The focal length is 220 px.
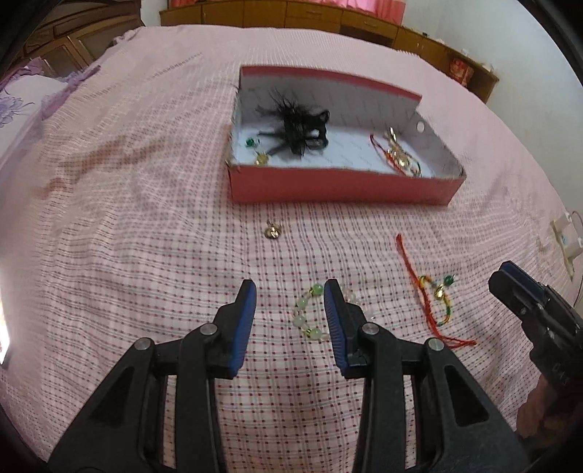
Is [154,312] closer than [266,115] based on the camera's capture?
Yes

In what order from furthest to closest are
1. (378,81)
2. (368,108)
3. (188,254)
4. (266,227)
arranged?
(368,108)
(378,81)
(266,227)
(188,254)

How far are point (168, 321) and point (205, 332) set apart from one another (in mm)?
80

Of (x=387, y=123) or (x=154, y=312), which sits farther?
(x=387, y=123)

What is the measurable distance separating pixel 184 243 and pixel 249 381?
0.368 ft

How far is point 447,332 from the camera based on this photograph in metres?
0.140

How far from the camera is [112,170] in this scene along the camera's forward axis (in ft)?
0.684

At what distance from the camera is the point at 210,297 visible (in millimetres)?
145

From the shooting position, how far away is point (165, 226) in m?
0.170

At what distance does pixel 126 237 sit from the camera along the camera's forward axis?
0.156 meters

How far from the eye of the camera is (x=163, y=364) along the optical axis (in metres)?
0.060

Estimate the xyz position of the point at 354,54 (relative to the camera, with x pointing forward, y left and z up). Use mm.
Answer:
(579, -237, 634)

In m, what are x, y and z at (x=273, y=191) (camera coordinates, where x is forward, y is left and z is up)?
(0.188, 0.012, 0.035)

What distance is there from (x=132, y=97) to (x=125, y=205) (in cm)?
31.8

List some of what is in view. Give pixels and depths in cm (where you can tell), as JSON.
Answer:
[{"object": "small gold earring", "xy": [272, 231], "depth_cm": 18.5}, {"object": "pale green bead bracelet", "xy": [308, 313]}, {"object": "shallow red box", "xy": [339, 187], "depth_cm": 19.0}, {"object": "pink checked bedspread", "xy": [120, 255], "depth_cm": 14.5}]

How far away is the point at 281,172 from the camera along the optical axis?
0.170 metres

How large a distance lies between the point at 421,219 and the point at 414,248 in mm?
45

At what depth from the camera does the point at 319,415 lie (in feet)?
0.347
